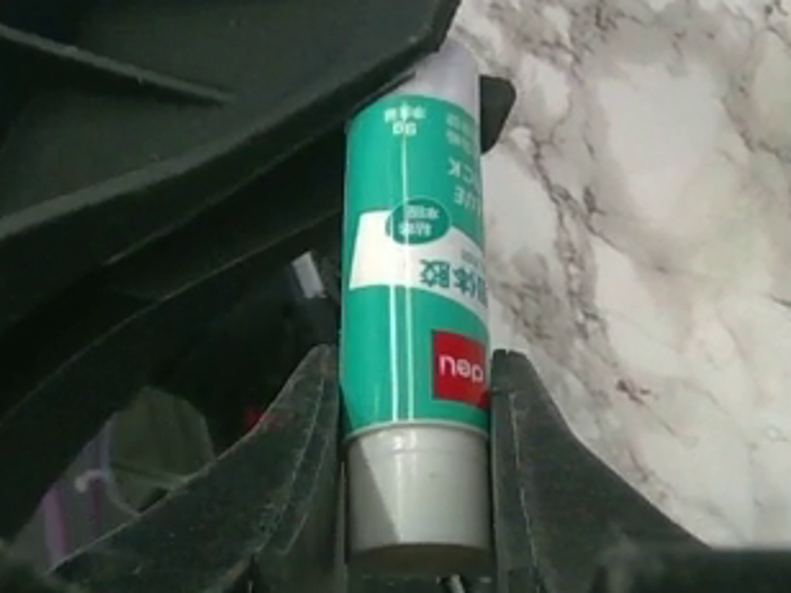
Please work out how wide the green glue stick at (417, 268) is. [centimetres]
1.8 centimetres.
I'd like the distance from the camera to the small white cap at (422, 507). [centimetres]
11.0 centimetres.
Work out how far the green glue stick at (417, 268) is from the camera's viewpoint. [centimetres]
12.4 centimetres.
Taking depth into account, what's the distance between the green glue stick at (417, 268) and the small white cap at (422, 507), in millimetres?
29 millimetres.
